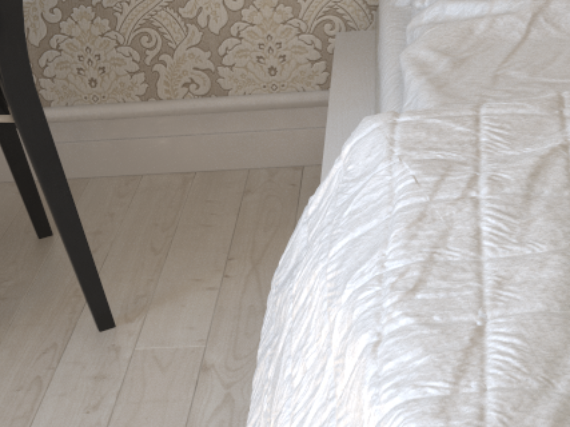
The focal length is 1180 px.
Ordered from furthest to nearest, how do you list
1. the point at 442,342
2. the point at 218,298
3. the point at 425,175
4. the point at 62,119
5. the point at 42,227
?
the point at 62,119
the point at 42,227
the point at 218,298
the point at 425,175
the point at 442,342

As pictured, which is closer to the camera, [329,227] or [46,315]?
[329,227]

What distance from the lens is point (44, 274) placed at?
2.12 m

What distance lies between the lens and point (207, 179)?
2.42m

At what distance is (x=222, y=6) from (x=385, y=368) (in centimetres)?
154

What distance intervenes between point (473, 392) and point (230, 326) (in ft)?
3.68

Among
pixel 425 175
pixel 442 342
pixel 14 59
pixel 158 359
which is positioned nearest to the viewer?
pixel 442 342

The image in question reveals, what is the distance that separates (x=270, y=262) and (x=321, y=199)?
0.86m

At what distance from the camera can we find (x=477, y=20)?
5.13ft

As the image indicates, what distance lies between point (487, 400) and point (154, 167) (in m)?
1.72

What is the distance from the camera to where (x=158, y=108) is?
2.39 m

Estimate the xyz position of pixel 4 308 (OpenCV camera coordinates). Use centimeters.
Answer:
(-47, 16, 202)

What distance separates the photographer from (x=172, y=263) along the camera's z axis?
2110 millimetres

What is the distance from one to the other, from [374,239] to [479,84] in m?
0.45

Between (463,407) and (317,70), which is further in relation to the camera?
(317,70)

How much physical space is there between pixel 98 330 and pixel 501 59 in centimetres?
82

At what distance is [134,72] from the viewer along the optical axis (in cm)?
239

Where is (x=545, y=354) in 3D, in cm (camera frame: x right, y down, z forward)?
(18, 9, 83)

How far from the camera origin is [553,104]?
1.15 m

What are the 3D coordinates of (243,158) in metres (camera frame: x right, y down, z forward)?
(-0.09, -0.11, 2.43)

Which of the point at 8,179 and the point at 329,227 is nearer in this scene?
the point at 329,227

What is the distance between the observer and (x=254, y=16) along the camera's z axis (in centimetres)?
231

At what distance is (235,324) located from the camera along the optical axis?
191cm
